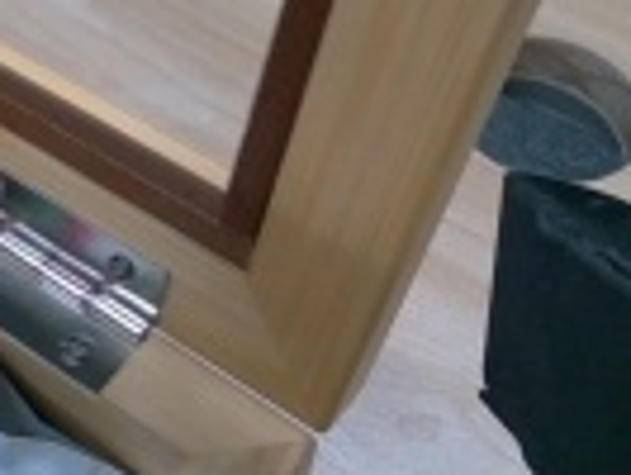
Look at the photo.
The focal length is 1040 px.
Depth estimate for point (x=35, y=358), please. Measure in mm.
143 millimetres

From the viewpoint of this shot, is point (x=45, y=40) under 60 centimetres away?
Yes

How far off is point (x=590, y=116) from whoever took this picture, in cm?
27.9 centimetres

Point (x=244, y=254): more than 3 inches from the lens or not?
Yes

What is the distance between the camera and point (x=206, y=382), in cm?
14.1 centimetres

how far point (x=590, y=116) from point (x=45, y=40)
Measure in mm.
145 millimetres

